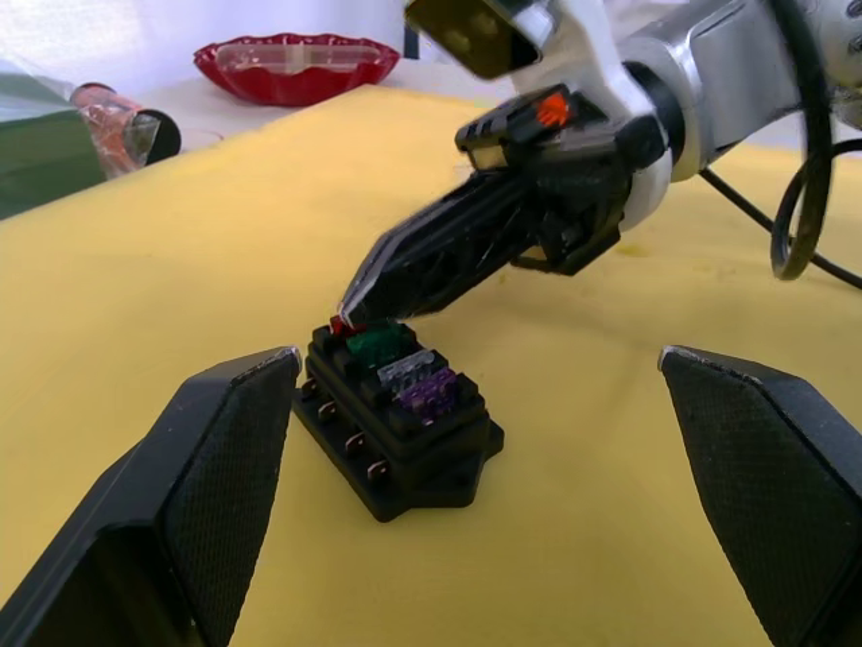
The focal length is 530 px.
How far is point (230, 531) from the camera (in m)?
0.069
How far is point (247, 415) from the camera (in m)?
0.076
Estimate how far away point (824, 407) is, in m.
0.070
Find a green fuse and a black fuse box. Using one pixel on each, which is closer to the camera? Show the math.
Green fuse: pixel (379, 347), depth ≈ 18.1 cm
Black fuse box: pixel (406, 461), depth ≈ 15.8 cm
Comparison: 15.8 < 18.1
Answer: black fuse box
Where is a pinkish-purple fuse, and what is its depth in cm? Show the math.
Position in the image: (428, 398)
Edge pixels: (410, 411), (456, 384)
Size in pixels = √((456 - 410)² + (411 - 384)²) = 53 px
Actual size ≈ 1.6 cm
Distance from the camera = focal length · actual size / size in pixels = 530 · 1.6 / 53 = 16.0 cm
